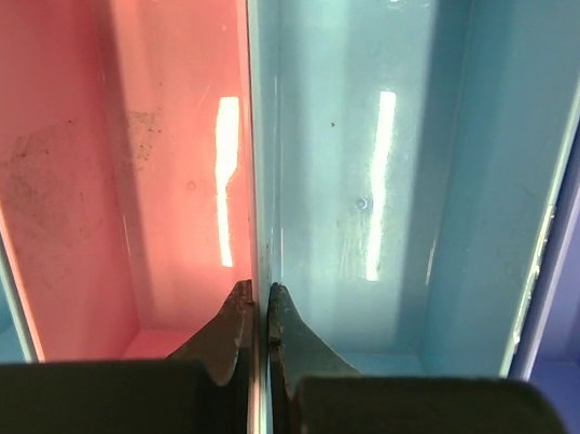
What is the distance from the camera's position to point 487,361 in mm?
149

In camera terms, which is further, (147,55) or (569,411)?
(147,55)

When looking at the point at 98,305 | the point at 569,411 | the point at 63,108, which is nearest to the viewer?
the point at 569,411

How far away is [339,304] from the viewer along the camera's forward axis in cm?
19.9

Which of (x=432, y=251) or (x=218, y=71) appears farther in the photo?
(x=432, y=251)

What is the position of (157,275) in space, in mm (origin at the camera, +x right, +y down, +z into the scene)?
(-63, 28, 195)

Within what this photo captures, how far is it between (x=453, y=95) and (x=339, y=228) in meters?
0.068

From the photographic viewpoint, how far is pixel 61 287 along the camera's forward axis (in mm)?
145

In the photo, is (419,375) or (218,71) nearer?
(419,375)

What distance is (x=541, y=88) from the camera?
131mm

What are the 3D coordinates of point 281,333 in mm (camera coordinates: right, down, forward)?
(-2, 27, 95)

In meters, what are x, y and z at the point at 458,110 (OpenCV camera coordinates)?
(0.063, -0.040, 0.162)

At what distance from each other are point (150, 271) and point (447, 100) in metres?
0.147

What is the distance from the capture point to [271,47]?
0.145m

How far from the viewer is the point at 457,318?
0.554ft

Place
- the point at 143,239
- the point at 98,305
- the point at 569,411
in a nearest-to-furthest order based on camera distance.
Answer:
the point at 569,411
the point at 98,305
the point at 143,239

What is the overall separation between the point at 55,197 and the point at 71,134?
0.025 metres

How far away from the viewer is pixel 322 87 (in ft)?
0.524

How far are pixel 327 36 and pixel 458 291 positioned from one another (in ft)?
0.359

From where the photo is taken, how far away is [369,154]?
169 mm

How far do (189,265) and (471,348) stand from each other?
123 millimetres

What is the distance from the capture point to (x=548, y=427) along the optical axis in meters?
0.031

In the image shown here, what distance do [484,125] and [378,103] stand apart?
38mm
